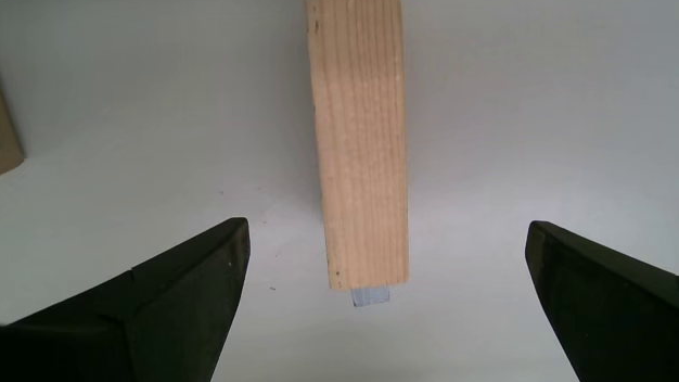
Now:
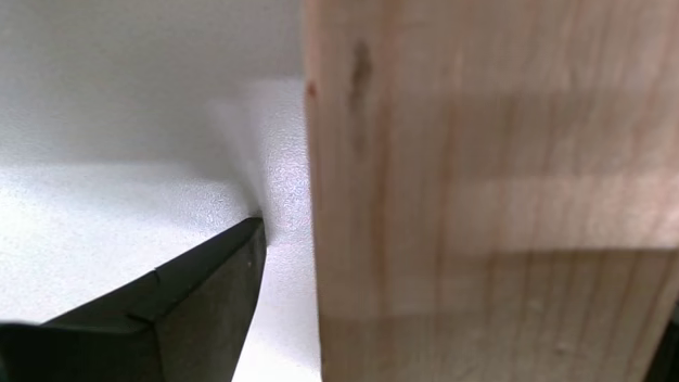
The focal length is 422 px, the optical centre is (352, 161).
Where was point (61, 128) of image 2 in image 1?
[207, 87]
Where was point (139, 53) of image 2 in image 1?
[243, 53]
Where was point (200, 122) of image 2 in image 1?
[267, 82]
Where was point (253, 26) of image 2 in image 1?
[290, 39]
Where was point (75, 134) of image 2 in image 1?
[213, 90]
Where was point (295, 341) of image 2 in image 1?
[311, 203]
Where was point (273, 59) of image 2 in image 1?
[298, 53]
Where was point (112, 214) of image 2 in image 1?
[224, 130]
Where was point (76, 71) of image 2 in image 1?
[217, 61]
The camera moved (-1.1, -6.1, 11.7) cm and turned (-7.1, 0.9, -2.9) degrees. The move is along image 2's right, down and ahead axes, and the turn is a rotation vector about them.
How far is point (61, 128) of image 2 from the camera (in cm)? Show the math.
In image 1: (207, 87)
Lens distortion: small
With the camera's turn undone = (207, 87) rotated by (7.1, -0.9, 2.9) degrees = (200, 23)
Shift in x = 200 - 61 = 139 px
Pixels from centre = 200 - 352 = -152 px
Depth = (focal length · move right - pixels from centre · move ahead) / shift = (422 · (-1.1) - (-152) · 11.7) / 139 = (-464.2 - (-1778.4)) / 139 = 1314.2 / 139 = 9.5 cm
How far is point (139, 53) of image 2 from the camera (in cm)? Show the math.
In image 1: (243, 53)
Lens distortion: small
With the camera's turn undone = (243, 53) rotated by (7.1, -0.9, 2.9) degrees = (238, -11)
Shift in x = 238 - 139 = 99 px
Pixels from centre = 238 - 352 = -114 px
Depth = (focal length · move right - pixels from centre · move ahead) / shift = (422 · (-1.1) - (-114) · 11.7) / 99 = (-464.2 - (-1333.8)) / 99 = 869.6 / 99 = 8.8 cm
